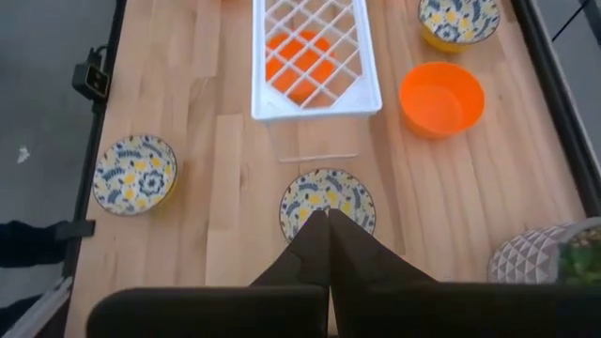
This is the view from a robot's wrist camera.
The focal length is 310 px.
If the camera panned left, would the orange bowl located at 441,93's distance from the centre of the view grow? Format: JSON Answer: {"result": "yes"}
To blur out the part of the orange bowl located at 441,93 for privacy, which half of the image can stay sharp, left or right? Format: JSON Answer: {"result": "left"}
